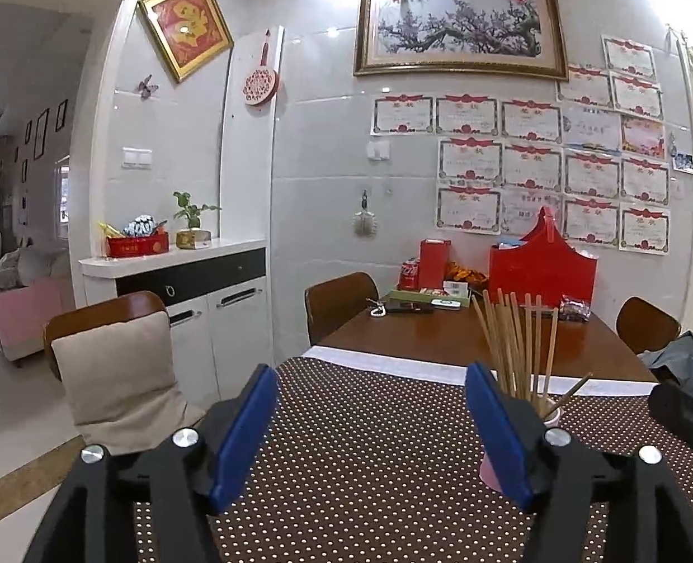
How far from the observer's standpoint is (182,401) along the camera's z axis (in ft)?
3.132

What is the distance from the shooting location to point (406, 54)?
1.298 metres

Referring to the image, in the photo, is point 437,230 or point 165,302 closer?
point 165,302

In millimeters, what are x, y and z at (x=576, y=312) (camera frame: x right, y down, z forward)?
(798, 111, 1002)

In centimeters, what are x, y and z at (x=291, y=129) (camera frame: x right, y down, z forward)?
(-28.3, -75.8, 159.6)

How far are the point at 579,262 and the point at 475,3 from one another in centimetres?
124.8

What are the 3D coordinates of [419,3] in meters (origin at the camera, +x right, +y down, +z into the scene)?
(0.318, -1.325, 1.208)

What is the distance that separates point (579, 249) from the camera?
1.185 m

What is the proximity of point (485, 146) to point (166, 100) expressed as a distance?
147.6 cm

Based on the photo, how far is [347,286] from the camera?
1203 mm

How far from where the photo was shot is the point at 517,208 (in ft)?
4.150

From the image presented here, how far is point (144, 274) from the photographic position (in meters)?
1.069

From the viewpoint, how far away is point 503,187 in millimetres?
1274

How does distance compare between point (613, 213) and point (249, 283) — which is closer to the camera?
point (613, 213)

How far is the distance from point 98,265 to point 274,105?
3.827ft

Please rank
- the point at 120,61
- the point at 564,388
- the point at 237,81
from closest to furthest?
1. the point at 564,388
2. the point at 120,61
3. the point at 237,81

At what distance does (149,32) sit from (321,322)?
1.536 meters

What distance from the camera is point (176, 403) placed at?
3.043 feet

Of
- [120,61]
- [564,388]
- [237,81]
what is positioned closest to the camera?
[564,388]

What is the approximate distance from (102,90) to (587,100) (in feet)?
6.643

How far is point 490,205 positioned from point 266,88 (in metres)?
1.225

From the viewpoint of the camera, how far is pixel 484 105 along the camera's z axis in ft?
4.036

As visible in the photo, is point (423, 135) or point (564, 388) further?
point (423, 135)
